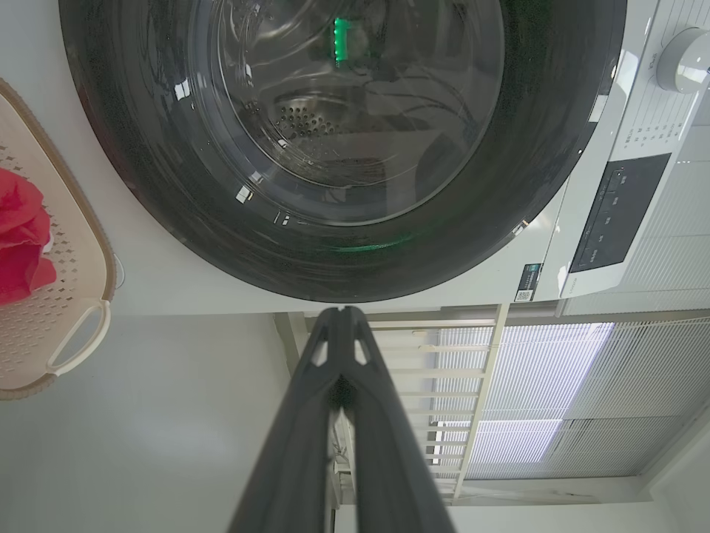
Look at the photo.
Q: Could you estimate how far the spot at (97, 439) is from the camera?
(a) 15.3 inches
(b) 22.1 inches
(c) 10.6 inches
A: b
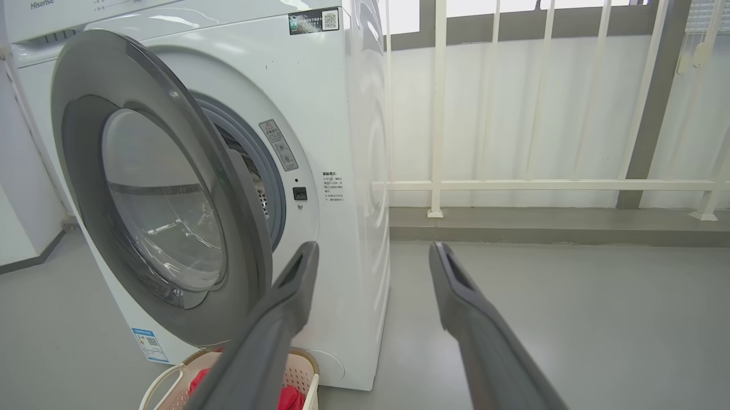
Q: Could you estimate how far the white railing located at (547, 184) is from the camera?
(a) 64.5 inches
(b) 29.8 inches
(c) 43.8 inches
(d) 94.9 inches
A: c
